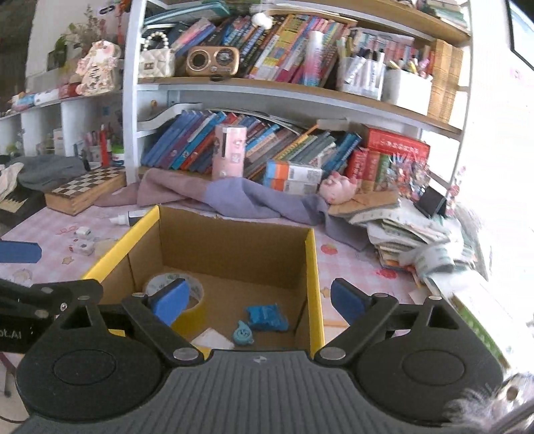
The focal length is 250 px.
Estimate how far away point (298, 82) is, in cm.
56.3
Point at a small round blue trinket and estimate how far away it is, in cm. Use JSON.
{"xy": [243, 333], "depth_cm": 29.7}
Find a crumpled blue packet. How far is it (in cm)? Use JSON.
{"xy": [267, 316], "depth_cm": 31.5}
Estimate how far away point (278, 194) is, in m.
0.626
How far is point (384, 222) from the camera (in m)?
0.484
